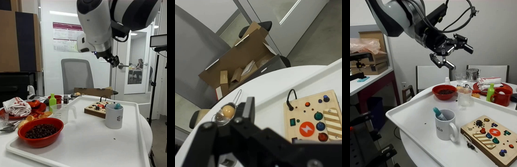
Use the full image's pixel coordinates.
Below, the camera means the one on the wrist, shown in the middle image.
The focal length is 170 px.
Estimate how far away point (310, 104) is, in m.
0.48
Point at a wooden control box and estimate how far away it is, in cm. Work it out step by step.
Location: (311, 116)
Edges: (284, 129), (341, 114)
Size in pixels = √((341 − 284)² + (129 − 114)²) = 59 px
Physical size ≈ 15.7 cm
Distance from the camera = focal length × physical size / size in pixels = 170 × 15.7 / 59 = 45.2 cm
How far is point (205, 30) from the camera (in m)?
1.04
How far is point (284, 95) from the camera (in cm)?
57.7
